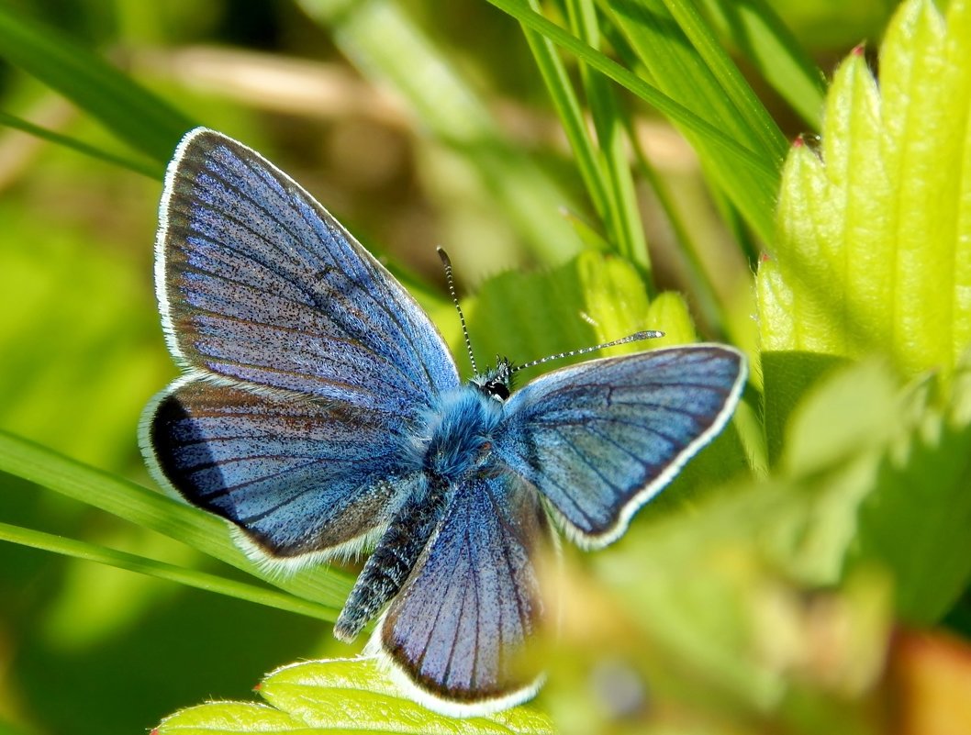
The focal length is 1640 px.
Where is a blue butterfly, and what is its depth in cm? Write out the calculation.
Location: (394, 429)
Endpoints: (155, 264), (597, 546)
Size in pixels = sqrt((597 - 155)**2 + (546 - 264)**2) = 524 px
Physical size ~ 2.1 cm
Distance = focal length * physical size / size in pixels = 1640 * 2.1 / 524 = 6.6 cm
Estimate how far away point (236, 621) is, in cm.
8.9
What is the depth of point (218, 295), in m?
0.07
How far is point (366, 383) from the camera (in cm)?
6.9
